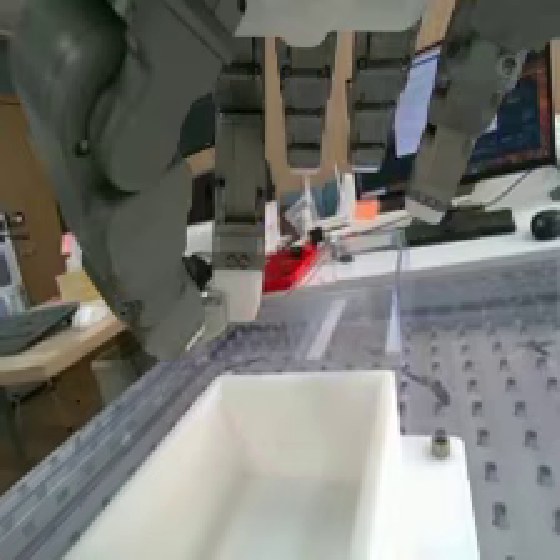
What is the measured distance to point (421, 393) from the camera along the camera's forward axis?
0.253 meters

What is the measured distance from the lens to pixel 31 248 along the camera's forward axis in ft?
10.795

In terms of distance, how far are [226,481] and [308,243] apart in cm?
95.5

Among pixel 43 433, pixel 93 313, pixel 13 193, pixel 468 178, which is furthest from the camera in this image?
pixel 13 193

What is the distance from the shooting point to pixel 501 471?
18.1cm

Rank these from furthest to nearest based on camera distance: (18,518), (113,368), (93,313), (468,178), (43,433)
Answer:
(43,433) > (113,368) > (468,178) > (93,313) > (18,518)

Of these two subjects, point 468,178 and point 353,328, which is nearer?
point 353,328

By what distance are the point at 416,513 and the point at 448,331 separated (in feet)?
0.632

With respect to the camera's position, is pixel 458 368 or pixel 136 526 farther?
pixel 458 368

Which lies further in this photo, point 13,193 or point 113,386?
point 13,193

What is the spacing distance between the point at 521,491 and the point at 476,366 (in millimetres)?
105

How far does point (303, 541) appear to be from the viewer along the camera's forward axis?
0.161 metres

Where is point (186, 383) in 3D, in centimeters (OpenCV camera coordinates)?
(-10.5, 8.5, 36.8)

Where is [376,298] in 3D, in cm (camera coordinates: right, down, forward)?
(7.7, 1.2, 28.4)

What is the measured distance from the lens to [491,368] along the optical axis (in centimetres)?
25.8

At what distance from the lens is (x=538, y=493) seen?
6.52 inches

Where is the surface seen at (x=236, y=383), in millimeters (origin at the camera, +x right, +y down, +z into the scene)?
(-27, 44, 192)

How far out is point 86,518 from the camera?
229mm

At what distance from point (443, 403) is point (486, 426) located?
30mm

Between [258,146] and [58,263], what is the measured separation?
389.8 cm

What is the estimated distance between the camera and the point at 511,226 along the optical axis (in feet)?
2.556

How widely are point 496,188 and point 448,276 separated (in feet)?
2.647

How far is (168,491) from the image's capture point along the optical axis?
0.156 meters
